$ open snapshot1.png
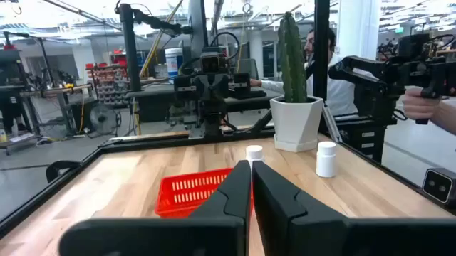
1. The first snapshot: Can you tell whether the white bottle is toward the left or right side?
right
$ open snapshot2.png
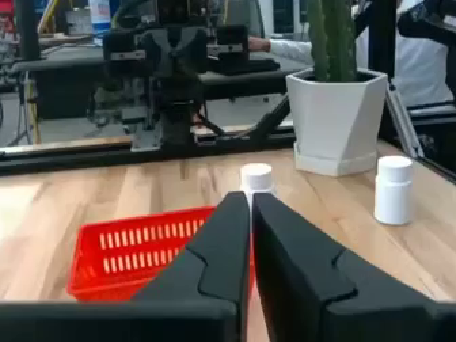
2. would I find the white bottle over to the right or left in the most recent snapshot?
right
